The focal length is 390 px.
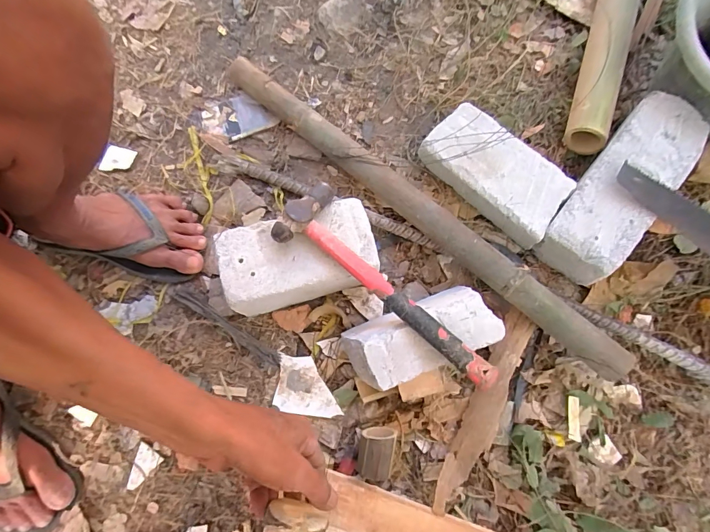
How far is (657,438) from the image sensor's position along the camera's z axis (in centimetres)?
53.2

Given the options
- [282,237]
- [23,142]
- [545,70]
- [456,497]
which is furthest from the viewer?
[545,70]

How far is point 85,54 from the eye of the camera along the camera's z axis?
218 mm

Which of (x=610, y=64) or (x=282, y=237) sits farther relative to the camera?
(x=610, y=64)

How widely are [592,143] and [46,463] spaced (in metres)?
0.869

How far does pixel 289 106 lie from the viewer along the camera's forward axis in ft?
1.917

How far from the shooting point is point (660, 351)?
1.733ft

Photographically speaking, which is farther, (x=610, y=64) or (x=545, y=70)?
(x=545, y=70)

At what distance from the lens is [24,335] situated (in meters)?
0.263

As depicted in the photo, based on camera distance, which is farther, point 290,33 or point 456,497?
point 290,33

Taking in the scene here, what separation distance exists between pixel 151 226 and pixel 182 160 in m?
0.132

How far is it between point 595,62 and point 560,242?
0.305m

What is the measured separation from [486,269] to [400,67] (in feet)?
1.229

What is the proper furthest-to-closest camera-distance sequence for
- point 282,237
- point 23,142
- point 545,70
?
point 545,70 → point 282,237 → point 23,142

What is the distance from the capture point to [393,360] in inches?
18.21

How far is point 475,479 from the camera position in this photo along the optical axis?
523mm

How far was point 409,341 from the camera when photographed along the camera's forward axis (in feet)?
1.523

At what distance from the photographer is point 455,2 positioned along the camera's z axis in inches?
26.06

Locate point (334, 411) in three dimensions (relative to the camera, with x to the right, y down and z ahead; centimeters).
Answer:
(-2.8, 19.8, 52.4)

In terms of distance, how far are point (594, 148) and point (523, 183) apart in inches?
5.96

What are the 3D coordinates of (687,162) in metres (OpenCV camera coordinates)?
(0.434, -0.135, 0.504)

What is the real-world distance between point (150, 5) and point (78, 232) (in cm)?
45.2

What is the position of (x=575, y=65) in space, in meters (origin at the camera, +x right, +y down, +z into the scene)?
(0.359, -0.325, 0.629)
